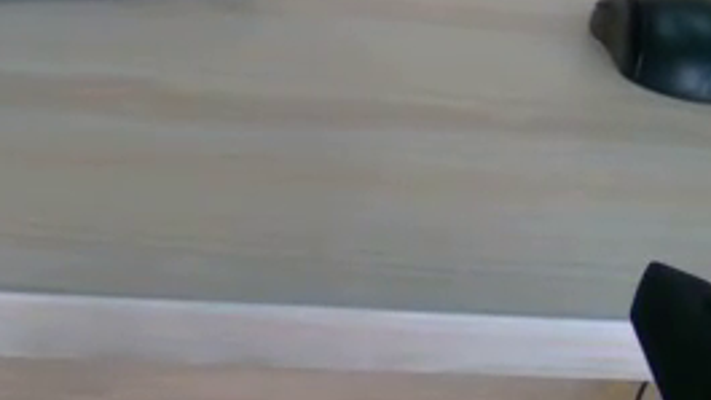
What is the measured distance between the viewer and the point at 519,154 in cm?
27.5

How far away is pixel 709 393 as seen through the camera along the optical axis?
0.115 m

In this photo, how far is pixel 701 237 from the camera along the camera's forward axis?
0.814 ft

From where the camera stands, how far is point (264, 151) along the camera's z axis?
25.5 cm

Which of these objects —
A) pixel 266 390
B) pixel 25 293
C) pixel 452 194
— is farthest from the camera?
pixel 266 390

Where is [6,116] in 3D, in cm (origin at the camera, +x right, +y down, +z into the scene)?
(-10.3, -2.5, 25.1)

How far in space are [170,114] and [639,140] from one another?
0.150 m

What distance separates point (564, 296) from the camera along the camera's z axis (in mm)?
214

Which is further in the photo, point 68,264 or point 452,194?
point 452,194

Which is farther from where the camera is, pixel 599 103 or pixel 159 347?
pixel 599 103

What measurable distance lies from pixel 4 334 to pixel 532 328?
12.1 centimetres

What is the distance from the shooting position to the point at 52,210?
0.215 m

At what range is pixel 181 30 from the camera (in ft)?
1.054

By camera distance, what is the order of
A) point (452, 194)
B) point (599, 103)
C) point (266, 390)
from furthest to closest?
point (266, 390)
point (599, 103)
point (452, 194)

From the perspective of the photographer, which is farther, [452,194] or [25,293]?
[452,194]

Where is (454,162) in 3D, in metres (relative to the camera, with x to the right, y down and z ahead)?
(0.028, -0.010, 0.265)

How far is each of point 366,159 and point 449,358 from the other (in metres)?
0.074

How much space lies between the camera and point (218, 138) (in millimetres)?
258

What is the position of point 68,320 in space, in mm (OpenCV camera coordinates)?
(-65, 27, 188)

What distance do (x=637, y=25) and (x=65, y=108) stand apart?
0.208 metres

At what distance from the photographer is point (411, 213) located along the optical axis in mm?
237

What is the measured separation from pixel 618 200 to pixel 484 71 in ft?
0.285

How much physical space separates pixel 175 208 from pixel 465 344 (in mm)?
81
